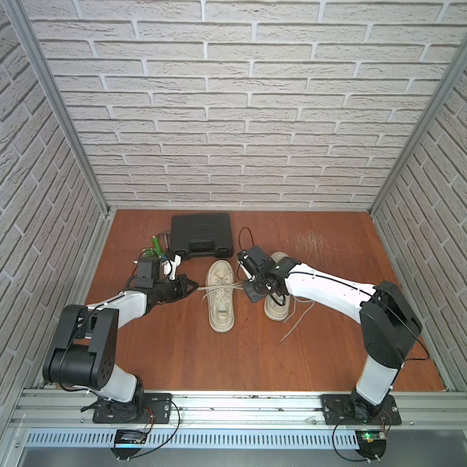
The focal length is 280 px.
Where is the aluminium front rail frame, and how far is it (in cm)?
(439, 429), 74.1 cm
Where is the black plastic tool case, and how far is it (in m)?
(208, 233), 1.078 m
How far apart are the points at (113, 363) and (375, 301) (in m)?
0.481
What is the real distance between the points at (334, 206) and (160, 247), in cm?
78.0
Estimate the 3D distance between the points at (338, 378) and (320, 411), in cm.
10.8
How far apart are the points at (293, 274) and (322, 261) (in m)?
0.496
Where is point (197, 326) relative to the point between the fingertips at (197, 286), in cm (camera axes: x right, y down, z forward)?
0.2, 12.7, -1.6
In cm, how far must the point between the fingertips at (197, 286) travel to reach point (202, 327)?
13.1
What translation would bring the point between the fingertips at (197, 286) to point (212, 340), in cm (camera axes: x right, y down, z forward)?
5.0, 16.1, -4.1
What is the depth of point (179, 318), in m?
0.920
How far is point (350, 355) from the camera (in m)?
0.853
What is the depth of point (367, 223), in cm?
119.5
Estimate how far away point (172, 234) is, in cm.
109.0
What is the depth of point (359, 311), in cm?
48.0
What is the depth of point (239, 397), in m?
0.787
